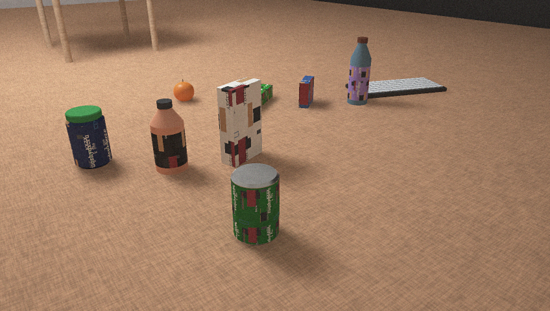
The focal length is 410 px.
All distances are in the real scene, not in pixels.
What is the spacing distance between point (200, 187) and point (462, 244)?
47.1 cm

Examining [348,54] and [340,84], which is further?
[348,54]

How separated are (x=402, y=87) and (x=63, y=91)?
1107mm

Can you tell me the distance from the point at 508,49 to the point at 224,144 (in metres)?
1.69

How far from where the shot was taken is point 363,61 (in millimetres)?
1173

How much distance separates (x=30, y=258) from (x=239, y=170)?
0.34 m

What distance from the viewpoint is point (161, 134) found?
80.6 cm

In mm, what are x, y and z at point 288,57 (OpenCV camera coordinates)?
(61, -424, 1791)

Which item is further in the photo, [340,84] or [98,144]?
[340,84]

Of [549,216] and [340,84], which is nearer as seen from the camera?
[549,216]

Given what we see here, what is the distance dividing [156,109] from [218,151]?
35.7 cm

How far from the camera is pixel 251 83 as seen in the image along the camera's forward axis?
844mm

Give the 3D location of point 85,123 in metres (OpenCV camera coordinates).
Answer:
(-0.379, -0.064, 0.824)

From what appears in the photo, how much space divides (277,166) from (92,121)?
38.7 cm

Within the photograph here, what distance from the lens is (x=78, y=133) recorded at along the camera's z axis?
2.709 feet

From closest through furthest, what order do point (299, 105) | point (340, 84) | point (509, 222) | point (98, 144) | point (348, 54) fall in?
point (509, 222), point (98, 144), point (299, 105), point (340, 84), point (348, 54)

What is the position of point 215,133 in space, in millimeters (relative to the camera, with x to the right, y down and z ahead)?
(-150, -57, 1042)

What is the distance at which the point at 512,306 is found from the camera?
20.85 inches

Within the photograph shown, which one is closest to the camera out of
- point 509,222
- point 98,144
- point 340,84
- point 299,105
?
point 509,222

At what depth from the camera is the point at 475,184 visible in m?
0.81

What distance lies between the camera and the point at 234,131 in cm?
83.7

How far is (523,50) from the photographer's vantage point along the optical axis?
6.292ft

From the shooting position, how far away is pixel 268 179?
60.4cm
